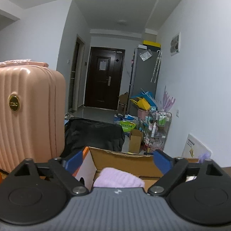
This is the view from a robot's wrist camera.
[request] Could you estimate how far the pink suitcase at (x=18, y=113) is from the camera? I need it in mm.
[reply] Roughly 171 mm
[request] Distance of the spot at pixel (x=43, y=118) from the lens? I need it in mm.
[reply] Roughly 204 mm
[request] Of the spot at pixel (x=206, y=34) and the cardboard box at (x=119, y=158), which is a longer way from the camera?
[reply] The spot at pixel (x=206, y=34)
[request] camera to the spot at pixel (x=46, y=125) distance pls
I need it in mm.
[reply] Roughly 216 mm
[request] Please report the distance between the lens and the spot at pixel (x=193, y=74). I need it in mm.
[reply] Roughly 1231 mm
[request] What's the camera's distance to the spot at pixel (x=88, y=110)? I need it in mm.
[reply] Roughly 4202 mm
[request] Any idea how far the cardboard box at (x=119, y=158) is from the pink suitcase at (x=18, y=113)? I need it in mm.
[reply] Roughly 231 mm
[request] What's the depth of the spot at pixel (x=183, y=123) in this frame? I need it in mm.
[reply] Roughly 1394 mm
